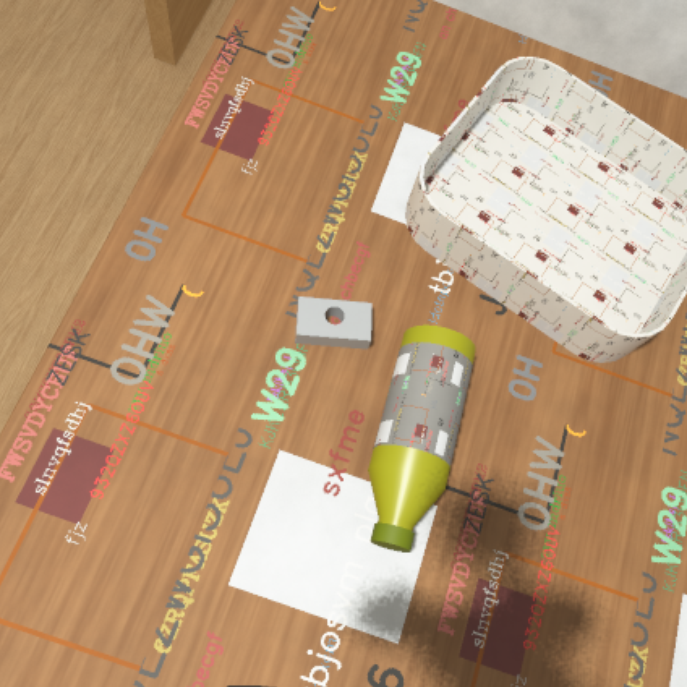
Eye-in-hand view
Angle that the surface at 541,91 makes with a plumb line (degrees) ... 0
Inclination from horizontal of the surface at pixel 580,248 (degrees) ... 0
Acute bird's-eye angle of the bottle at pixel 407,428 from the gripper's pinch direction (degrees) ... 76
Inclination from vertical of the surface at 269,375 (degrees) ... 90
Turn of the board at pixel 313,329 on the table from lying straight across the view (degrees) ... 2
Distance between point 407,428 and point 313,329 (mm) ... 117
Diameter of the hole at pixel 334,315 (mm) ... 16
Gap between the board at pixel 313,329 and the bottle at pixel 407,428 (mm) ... 24
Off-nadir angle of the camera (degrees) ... 23
